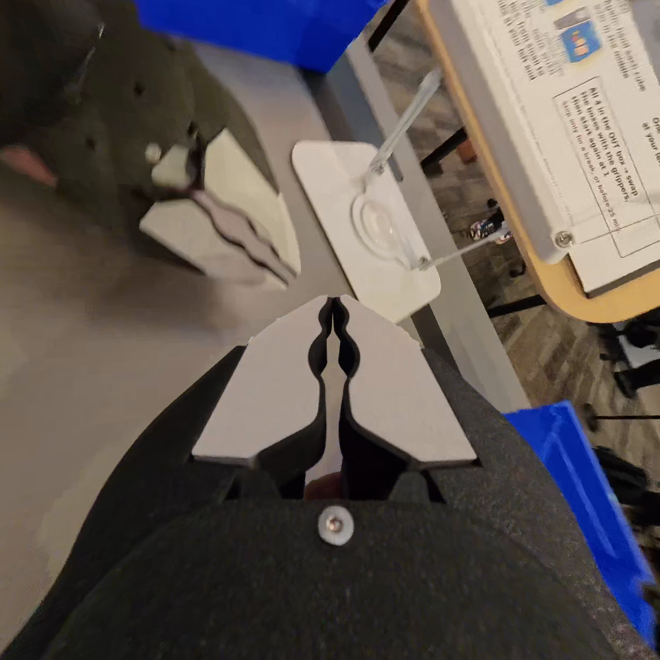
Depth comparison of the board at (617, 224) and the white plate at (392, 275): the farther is the white plate.
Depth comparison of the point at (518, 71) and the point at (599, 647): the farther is the point at (518, 71).
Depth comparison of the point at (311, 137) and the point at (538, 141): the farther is the point at (311, 137).
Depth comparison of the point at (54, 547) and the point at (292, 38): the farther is the point at (292, 38).
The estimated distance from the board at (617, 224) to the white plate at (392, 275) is 0.200 meters.
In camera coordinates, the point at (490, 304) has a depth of 2.016 meters.
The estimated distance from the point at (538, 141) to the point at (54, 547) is 0.387 meters.
